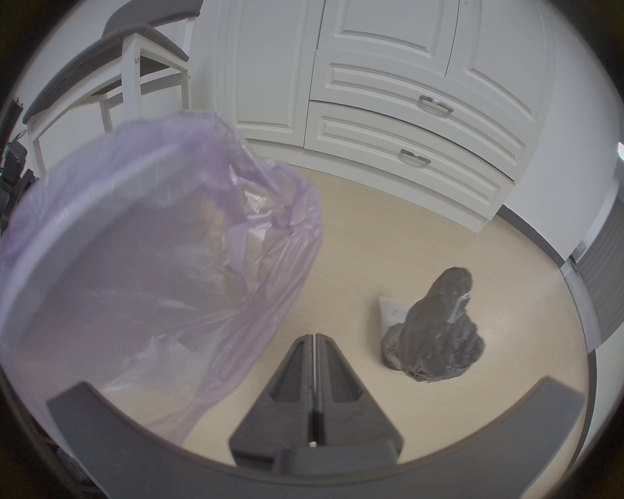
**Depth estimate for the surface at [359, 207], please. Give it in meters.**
0.497m.

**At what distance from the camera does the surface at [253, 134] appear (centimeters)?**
62.3cm.

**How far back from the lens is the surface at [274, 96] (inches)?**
19.1in.

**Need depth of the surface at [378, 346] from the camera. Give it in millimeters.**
230mm.

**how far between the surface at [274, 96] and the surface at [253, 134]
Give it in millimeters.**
193mm.

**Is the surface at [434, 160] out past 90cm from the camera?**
Nope.

